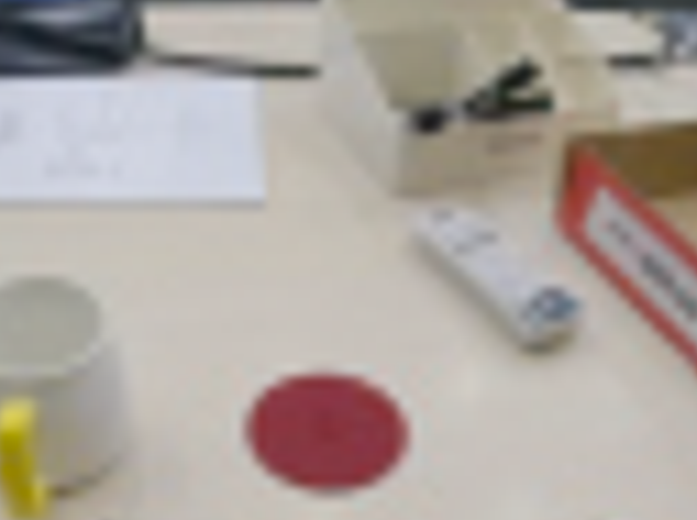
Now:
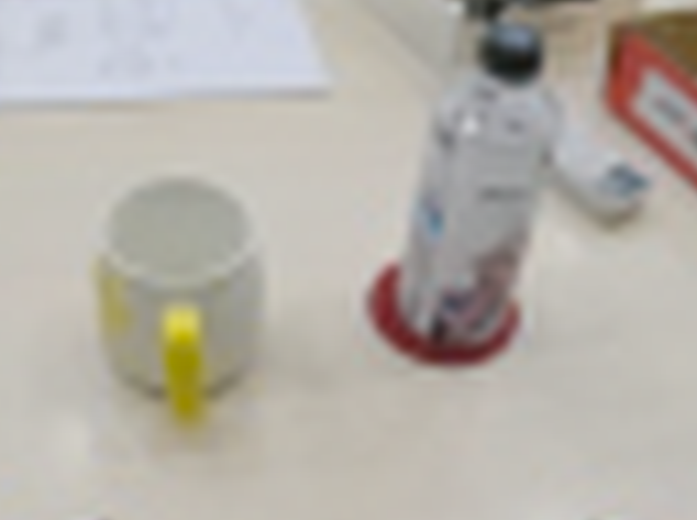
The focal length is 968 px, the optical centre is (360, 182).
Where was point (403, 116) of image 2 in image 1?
[338, 229]
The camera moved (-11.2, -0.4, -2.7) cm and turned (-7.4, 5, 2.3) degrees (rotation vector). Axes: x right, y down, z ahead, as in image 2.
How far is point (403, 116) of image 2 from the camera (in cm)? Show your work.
Same point in image 1: (338, 229)
Lens distortion: small
Without the rotation = (338, 229) rotated by (7.4, -5, -2.3) degrees = (252, 106)
Parallax in x = 252 - 403 = -151 px
Pixels from centre = 252 - 360 = -108 px
Depth = (focal length * move right - pixels from centre * move ahead) / parallax = (968 * (-11.2) - (-108) * (-2.7)) / (-151) = (-10841.6 - 291.6) / (-151) = -11133.2 / (-151) = 73.7 cm
